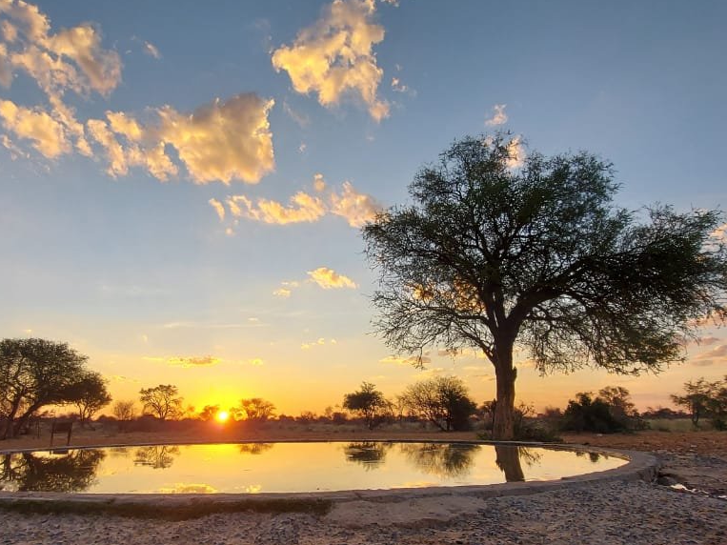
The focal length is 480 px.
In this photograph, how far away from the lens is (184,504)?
4646mm

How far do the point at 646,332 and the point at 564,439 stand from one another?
17.5 ft

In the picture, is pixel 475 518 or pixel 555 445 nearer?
pixel 475 518

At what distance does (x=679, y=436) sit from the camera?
1880 centimetres

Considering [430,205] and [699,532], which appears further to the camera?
[430,205]

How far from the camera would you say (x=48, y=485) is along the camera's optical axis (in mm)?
6015

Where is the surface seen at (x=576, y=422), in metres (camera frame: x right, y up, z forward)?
(9.83, -7.11, 23.43)

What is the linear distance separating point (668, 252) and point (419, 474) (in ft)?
33.2

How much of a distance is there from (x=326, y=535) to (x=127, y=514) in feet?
6.85

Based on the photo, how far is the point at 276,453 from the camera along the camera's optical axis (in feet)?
35.3

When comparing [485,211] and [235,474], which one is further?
[485,211]

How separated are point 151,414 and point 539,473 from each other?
141 ft

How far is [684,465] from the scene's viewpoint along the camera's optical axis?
9048 mm

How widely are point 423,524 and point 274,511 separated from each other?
1482mm

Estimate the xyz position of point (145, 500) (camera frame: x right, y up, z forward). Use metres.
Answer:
(-2.27, -2.37, 4.68)

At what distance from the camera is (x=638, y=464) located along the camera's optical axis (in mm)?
7974

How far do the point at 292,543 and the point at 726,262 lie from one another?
1471 cm

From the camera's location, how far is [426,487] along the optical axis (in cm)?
555

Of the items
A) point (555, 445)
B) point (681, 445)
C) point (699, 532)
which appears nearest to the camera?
point (699, 532)

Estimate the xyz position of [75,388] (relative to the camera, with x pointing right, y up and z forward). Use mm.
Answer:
(-18868, -7594, 29353)

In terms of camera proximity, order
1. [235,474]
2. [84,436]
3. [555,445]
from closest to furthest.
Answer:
[235,474], [555,445], [84,436]

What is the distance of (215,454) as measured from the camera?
10.8 m

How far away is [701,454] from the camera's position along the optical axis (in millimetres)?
11644
